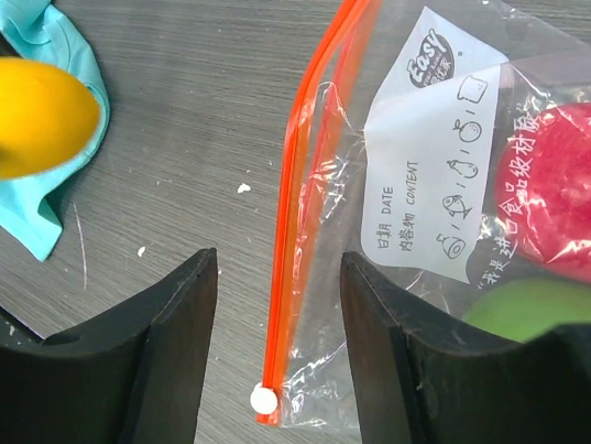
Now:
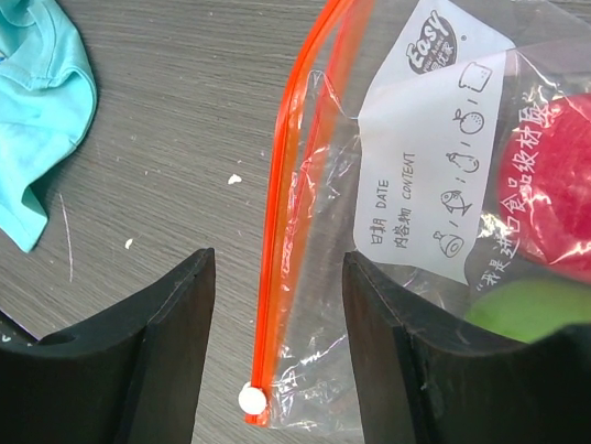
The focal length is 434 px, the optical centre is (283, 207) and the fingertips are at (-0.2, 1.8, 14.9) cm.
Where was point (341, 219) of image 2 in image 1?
[348, 225]
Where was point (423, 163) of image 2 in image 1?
[425, 170]
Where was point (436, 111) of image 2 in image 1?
[436, 122]
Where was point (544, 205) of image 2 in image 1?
[539, 208]
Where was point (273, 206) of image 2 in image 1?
[283, 214]
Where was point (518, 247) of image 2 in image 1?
[517, 247]
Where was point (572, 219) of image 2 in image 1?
[565, 221]
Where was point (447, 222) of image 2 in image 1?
[449, 225]
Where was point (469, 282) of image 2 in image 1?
[471, 281]
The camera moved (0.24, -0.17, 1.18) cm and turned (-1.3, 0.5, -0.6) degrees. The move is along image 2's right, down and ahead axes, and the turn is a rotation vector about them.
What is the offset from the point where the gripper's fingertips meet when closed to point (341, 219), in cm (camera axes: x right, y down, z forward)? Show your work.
Same point in image 1: (348, 225)
Lens distortion: small
With the camera's turn undone = (348, 225) rotated by (1.3, -0.5, 0.6) degrees = (344, 216)
Parallax in x = 344 - 341 = 3 px, too small to triangulate
Depth ≈ 20.3 cm
Right of the camera = (x - centre x) · depth / focal length = (341 - 283) · 20.3 / 434 = 2.7 cm
Down from the camera = (y - centre y) · depth / focal length = (219 - 207) · 20.3 / 434 = 0.6 cm
Offset = (right, down, depth) - fingertips = (2.7, 0.6, 20.3) - (-0.2, 1.8, 14.9) = (2.9, -1.2, 5.4) cm
Would the fingertips close on that exact spot? no
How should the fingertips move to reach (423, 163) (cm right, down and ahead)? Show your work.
Same point in image 1: (425, 170)
Lens distortion: small
With the camera's turn undone = (425, 170) rotated by (1.3, -0.5, 0.6) degrees = (422, 162)
Parallax in x = 422 - 423 = -1 px, too small to triangulate
Depth ≈ 17.6 cm
Right of the camera = (x - centre x) · depth / focal length = (423 - 283) · 17.6 / 434 = 5.7 cm
Down from the camera = (y - centre y) · depth / focal length = (163 - 207) · 17.6 / 434 = -1.8 cm
Offset = (right, down, depth) - fingertips = (5.7, -1.8, 17.6) - (-0.2, 1.8, 14.9) = (5.9, -3.6, 2.7) cm
Would the fingertips close on that exact spot? no
